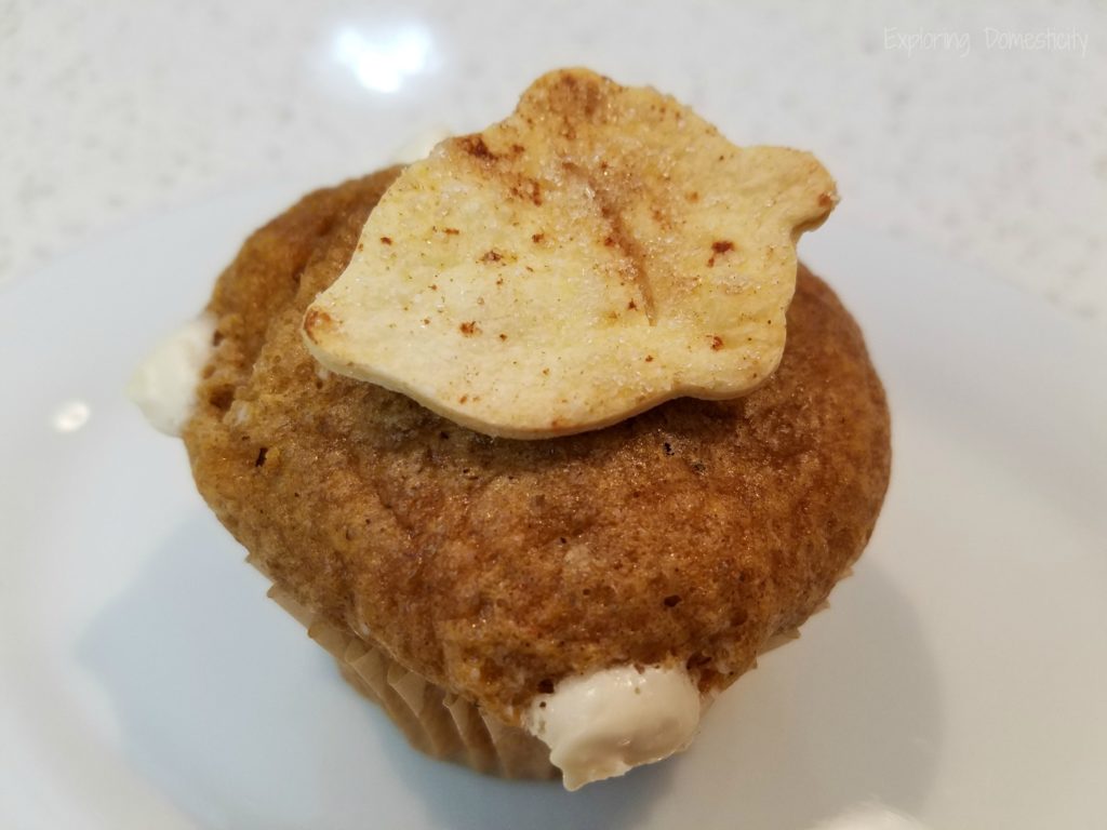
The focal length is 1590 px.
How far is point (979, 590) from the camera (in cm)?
20.4
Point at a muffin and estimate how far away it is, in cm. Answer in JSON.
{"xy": [522, 524], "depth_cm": 15.7}
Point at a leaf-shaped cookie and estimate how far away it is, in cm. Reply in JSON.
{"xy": [573, 265], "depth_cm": 16.4}
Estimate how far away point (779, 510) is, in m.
0.16
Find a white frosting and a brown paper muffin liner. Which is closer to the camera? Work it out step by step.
White frosting: at (614, 720), depth ~ 15.0 cm
Brown paper muffin liner: at (437, 705), depth ~ 18.2 cm
Depths: 15.0 < 18.2
Closer to the camera: white frosting
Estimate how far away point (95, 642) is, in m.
0.20
